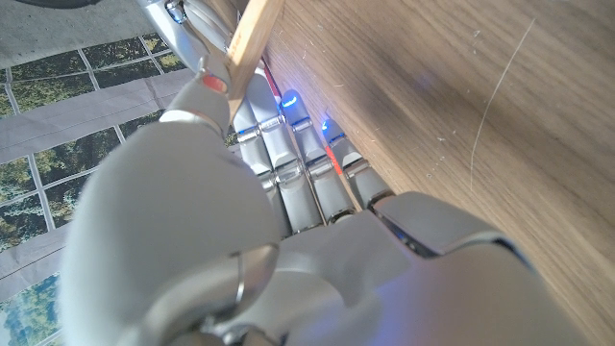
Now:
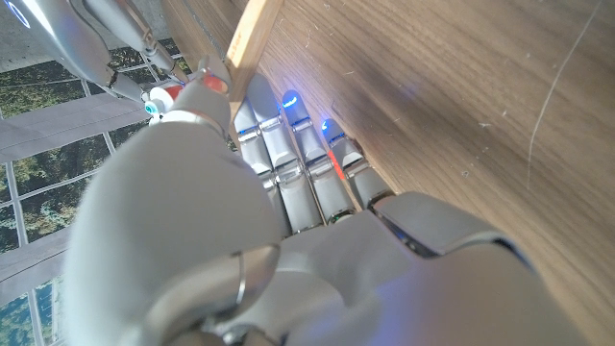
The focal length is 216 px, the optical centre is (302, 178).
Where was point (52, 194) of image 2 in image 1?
[72, 184]
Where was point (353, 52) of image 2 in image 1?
[342, 69]
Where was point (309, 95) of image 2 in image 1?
[306, 100]
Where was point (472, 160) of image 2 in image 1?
[433, 165]
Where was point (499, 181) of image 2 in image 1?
[452, 183]
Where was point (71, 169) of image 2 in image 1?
[87, 161]
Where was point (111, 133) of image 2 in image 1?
[122, 126]
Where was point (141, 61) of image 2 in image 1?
[145, 54]
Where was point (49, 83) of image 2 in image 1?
[59, 76]
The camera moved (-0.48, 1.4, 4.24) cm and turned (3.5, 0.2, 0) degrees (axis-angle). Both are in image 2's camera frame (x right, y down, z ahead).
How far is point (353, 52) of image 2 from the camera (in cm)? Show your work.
Same point in image 1: (342, 69)
Lens distortion: small, but non-square pixels can throw off triangulation
Depth by eye ≈ 21.1 cm
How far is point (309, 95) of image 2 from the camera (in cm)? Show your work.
Same point in image 1: (306, 100)
Lens distortion: small, but non-square pixels can throw off triangulation
Depth by eye ≈ 29.1 cm
